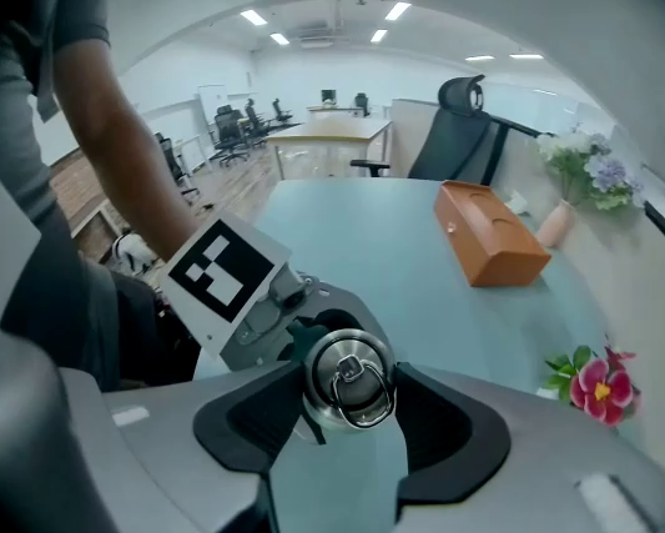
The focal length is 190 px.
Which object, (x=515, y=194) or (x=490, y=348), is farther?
(x=515, y=194)

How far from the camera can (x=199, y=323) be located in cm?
10.7

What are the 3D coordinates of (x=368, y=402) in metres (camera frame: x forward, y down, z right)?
(0.086, 0.073, 0.018)

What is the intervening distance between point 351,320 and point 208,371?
21.1 cm

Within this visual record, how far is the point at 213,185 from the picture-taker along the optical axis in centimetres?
288.1

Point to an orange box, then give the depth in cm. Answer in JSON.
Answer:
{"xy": [489, 235], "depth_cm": 25.7}

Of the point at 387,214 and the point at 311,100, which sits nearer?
the point at 387,214

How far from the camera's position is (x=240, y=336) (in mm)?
135

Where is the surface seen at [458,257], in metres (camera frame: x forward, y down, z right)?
(0.321, -0.019, 0.246)

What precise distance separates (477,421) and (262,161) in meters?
4.30

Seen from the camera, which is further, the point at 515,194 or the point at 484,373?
the point at 515,194

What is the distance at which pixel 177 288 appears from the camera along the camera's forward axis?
104 mm

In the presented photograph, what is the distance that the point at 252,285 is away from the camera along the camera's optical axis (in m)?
0.13

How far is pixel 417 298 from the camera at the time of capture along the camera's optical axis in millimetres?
275

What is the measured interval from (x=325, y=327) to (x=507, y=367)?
0.27m

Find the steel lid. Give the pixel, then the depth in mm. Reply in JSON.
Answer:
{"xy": [347, 382], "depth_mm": 90}

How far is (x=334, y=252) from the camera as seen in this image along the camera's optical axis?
0.35 meters

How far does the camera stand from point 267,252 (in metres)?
0.14

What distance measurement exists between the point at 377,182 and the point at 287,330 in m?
0.55
